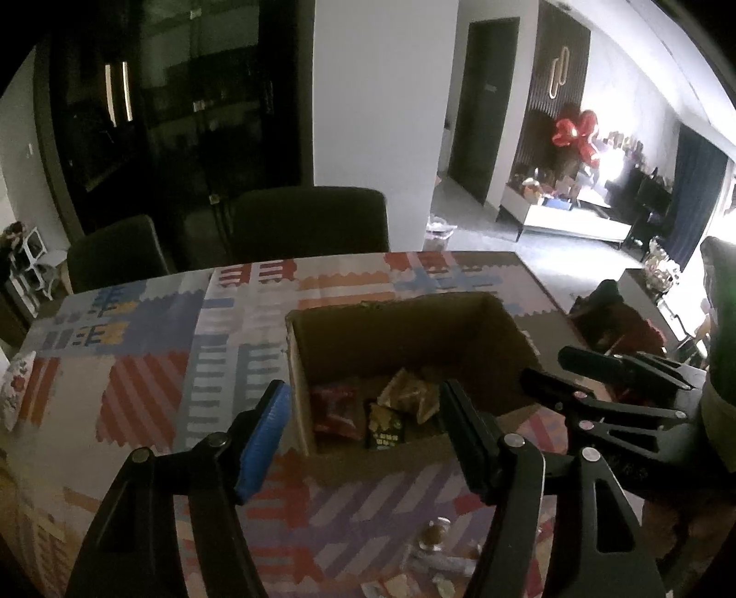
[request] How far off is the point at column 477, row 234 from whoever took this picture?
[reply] About 214 centimetres
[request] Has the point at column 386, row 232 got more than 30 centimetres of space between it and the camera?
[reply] Yep
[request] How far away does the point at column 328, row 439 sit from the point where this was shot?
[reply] About 32 centimetres
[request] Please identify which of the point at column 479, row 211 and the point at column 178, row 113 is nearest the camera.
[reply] The point at column 178, row 113
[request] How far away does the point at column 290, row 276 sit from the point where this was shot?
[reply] About 54 centimetres
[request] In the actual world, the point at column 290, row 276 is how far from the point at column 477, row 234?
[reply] About 201 centimetres
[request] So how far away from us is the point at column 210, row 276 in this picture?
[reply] About 53 centimetres
